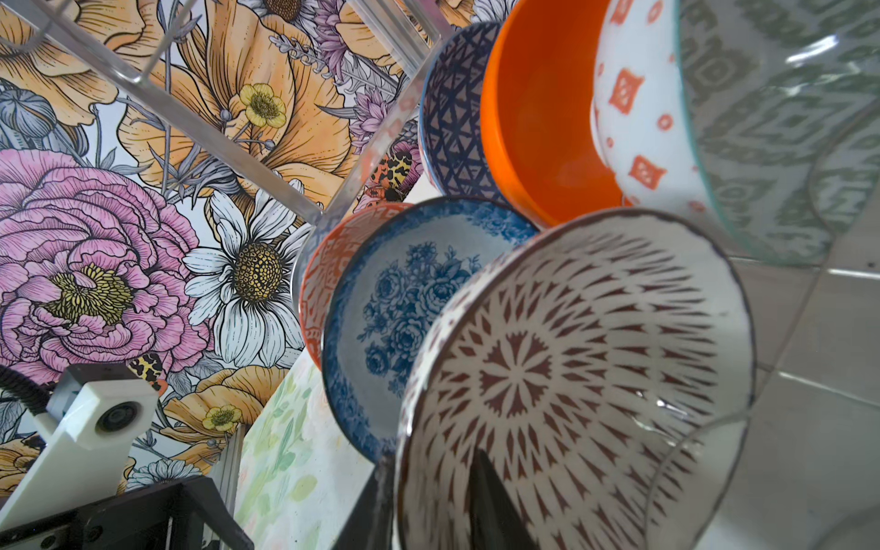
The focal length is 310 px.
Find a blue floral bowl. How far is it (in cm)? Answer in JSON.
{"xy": [423, 255], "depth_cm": 16.4}
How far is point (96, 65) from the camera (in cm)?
14.9
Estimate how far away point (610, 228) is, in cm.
7.5
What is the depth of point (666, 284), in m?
0.10
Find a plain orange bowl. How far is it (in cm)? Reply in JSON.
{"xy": [563, 41], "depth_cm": 15.1}
